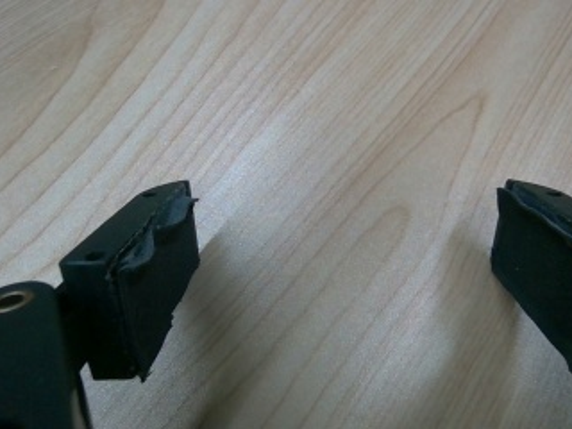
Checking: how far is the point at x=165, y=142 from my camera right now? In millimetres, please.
approximately 119 millimetres
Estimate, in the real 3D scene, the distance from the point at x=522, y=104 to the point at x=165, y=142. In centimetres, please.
approximately 11.1 centimetres
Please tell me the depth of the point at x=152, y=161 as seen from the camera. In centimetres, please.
approximately 11.6 centimetres
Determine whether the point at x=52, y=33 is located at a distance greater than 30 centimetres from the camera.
no
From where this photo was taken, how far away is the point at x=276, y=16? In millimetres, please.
approximately 138 millimetres
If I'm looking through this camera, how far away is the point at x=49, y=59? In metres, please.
approximately 0.136 metres
